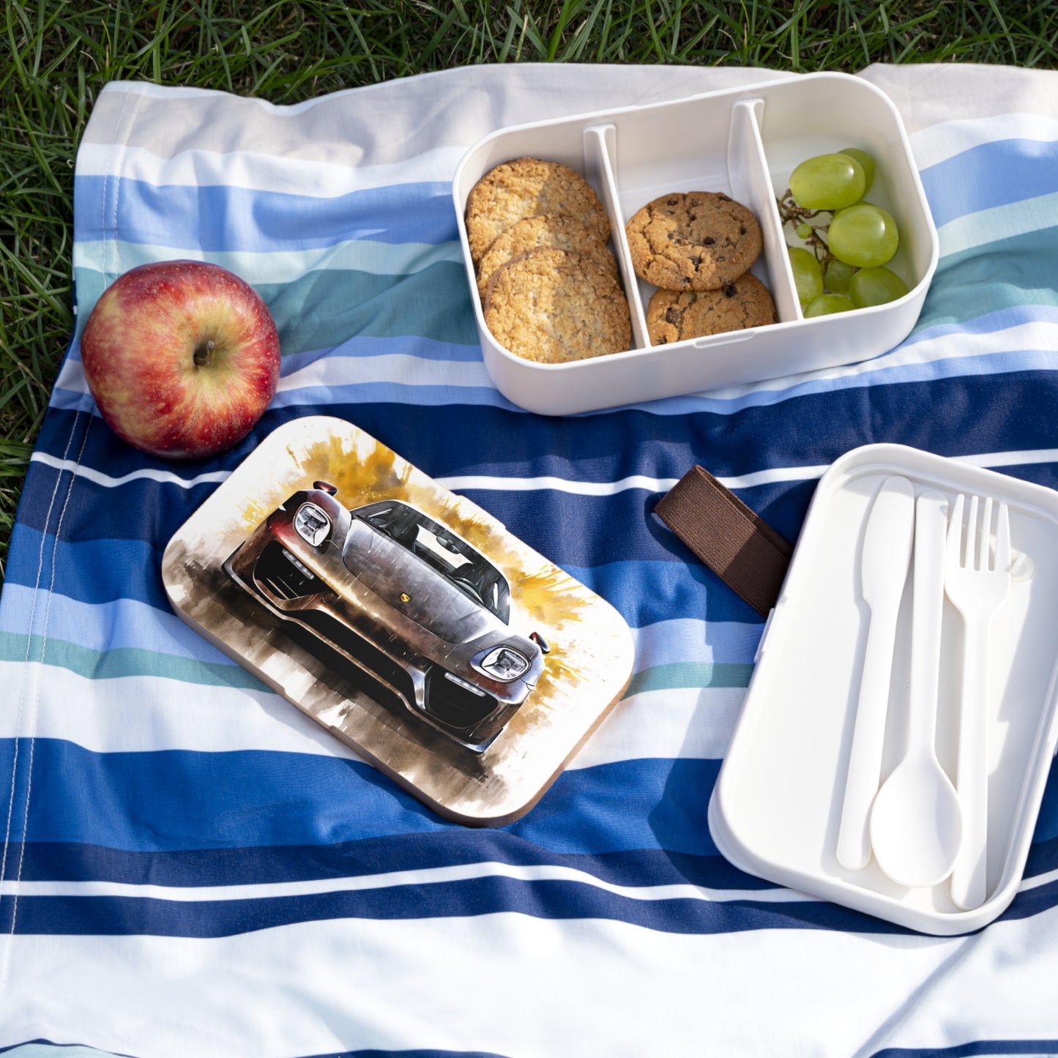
Q1. Please estimate how far the white plastic knife at pixel column 875, row 658 lies from the red apple at pixel column 180, row 358. Measure in cm. Tell me briefly.
A1. 28.7 cm or so.

Q2. Could you estimate how far point column 143, row 75 is from the camera? Measure in cm. Tell me briefly.
A2. Maybe 71.1 cm.

Q3. Please report the distance between the lens and the white plastic knife. Measure in cm. Tell me briefly.
A3. Maybe 59.4 cm.

Q4. what is distance between the white plastic spoon at pixel column 918, row 774 and point column 675, row 132
Measure in cm. Answer in a sentence.
A4. The distance is about 27.2 cm.

Q5. Say the depth of point column 737, row 460. Measure in cm. Answer in a sentence.
A5. It's about 64.1 cm away.

Q6. How far is the red apple from where the picture was taken? Measure in cm. Tell me briefly.
A6. About 61.5 cm from the camera.

Q7. is the white bento lunch box at pixel column 748, row 175 further away than 150 cm from cam
A7. No.

